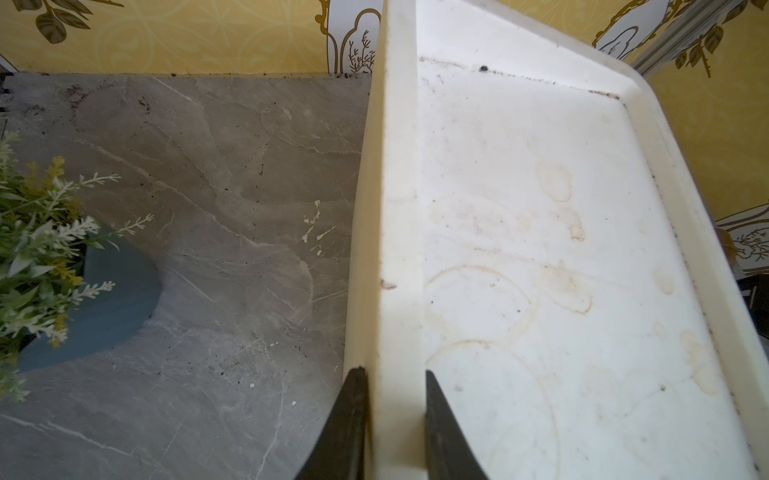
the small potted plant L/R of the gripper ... left
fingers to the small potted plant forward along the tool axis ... 7 cm
